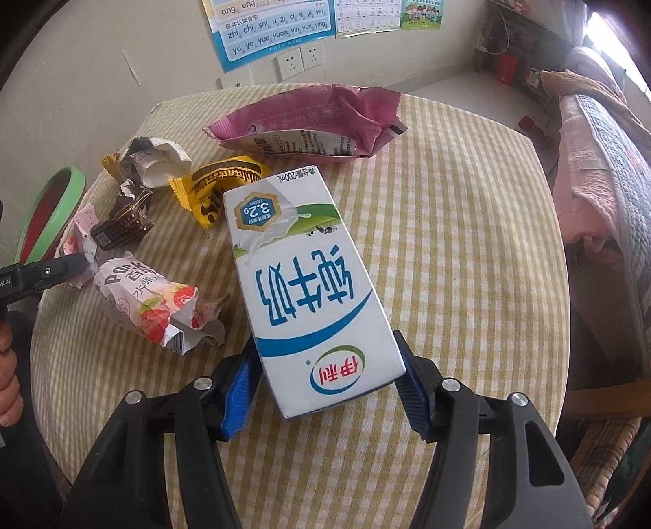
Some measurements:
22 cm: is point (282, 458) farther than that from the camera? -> no
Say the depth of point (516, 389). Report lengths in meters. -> 0.104
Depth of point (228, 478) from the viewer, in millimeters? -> 99
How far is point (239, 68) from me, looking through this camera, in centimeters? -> 44.6
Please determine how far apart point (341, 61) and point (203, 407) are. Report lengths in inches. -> 37.9
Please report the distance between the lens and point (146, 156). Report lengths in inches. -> 5.9
